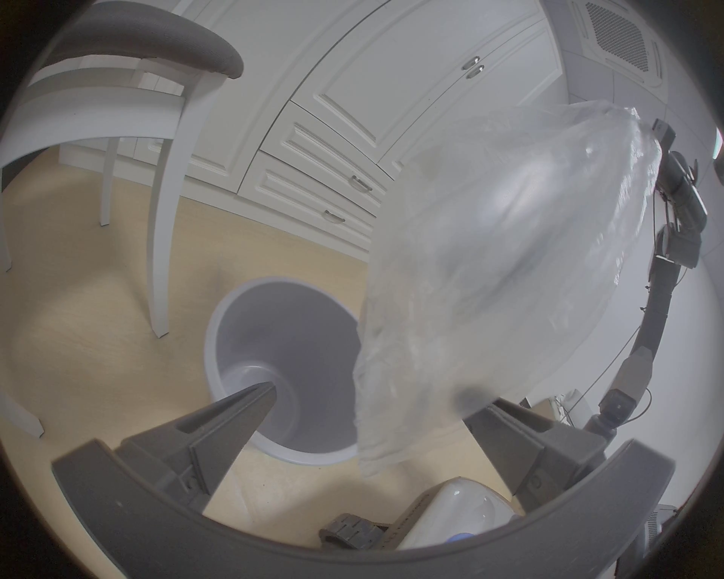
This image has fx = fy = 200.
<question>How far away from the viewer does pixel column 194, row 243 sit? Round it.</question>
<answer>44 cm</answer>
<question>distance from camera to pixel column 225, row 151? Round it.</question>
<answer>45 cm</answer>
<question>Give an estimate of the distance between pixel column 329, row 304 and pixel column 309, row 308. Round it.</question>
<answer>3 cm</answer>
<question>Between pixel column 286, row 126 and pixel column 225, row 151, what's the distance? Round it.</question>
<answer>21 cm</answer>
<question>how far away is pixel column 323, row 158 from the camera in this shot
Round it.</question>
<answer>60 cm</answer>
